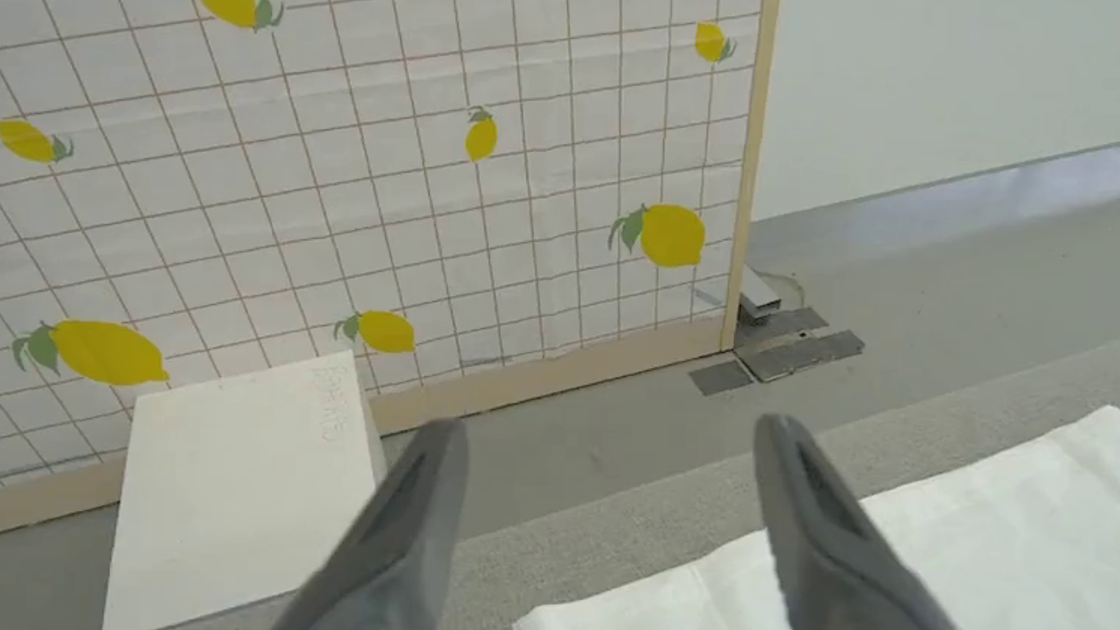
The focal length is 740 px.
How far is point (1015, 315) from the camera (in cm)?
104.9
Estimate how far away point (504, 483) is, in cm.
85.0
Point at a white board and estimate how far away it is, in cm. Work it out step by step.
Pixel: (238, 490)
Edge pixels: (117, 522), (381, 446)
Apparent size = √((381 − 117)² + (522 − 446)²) = 275 px
True size ≈ 23.6 cm
Distance = focal length × true size / apparent size = 740 × 23.6 / 275 = 63.5 cm
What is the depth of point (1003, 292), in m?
1.086
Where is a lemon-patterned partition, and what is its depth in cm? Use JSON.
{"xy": [151, 145], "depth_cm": 60.0}
